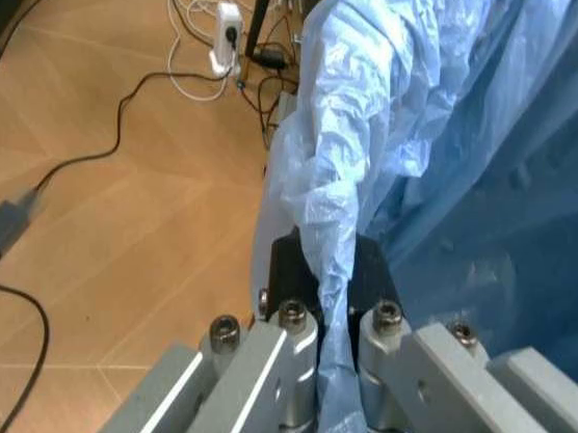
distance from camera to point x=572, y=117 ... 0.16 meters
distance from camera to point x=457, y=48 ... 0.14 meters
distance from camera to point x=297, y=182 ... 0.11 meters
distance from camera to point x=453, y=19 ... 0.13 meters
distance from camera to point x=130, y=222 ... 0.81 meters
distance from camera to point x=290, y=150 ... 0.12 meters
